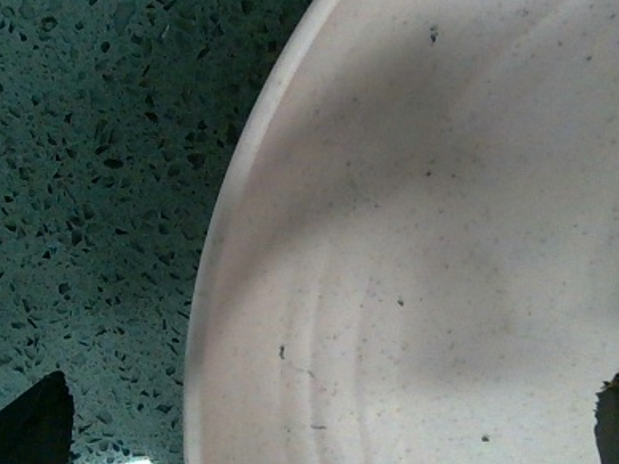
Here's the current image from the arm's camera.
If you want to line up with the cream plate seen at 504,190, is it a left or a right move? Right
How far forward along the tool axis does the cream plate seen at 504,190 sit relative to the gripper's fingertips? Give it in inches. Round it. 1 inch
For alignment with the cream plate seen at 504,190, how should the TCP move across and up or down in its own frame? Right: 33 mm; up: 23 mm
